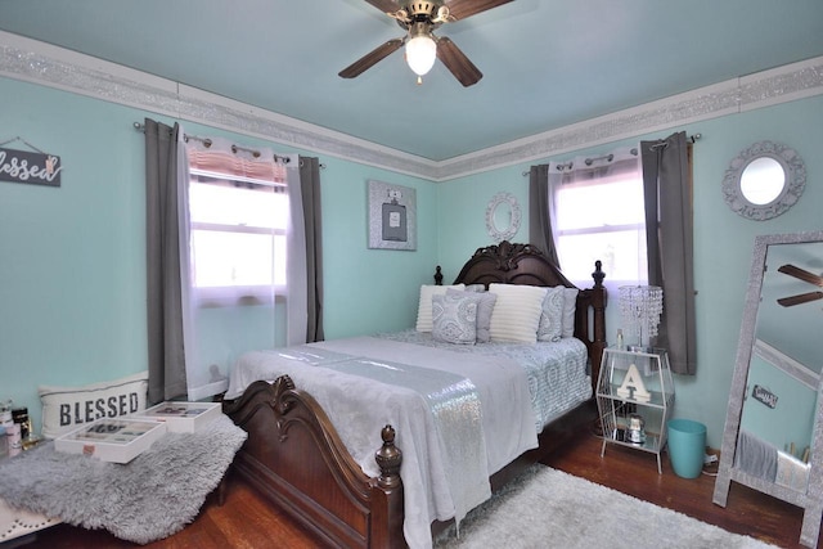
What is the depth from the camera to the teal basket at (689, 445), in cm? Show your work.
Edge pixels: (686, 419), (686, 479)
Real size across the view ≈ 37.7 cm
Size in pixels = 479 - 419 = 60 px
Focal length ≈ 380 px
Depth = focal length · real size / size in pixels = 380 · 37.7 / 60 = 238.8 cm
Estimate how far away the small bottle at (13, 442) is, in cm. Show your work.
Edge pixels: (12, 423), (15, 455)
Real size across the view ≈ 16.7 cm
Size in pixels = √((15 - 12)² + (455 - 423)²) = 32 px
Depth = focal length · real size / size in pixels = 380 · 16.7 / 32 = 198.3 cm
